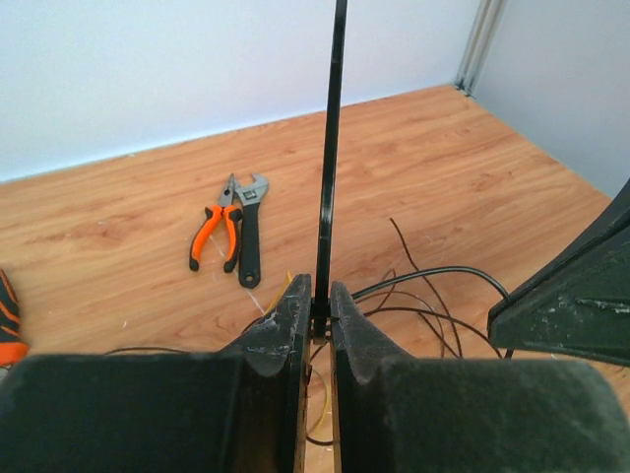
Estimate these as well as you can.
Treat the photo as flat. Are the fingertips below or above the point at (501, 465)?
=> above
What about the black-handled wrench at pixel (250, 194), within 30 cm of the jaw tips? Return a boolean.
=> false
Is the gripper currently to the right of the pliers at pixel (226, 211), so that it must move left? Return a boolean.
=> true
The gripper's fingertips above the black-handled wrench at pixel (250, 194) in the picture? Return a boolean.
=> false
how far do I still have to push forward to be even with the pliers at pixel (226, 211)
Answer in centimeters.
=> 25.4
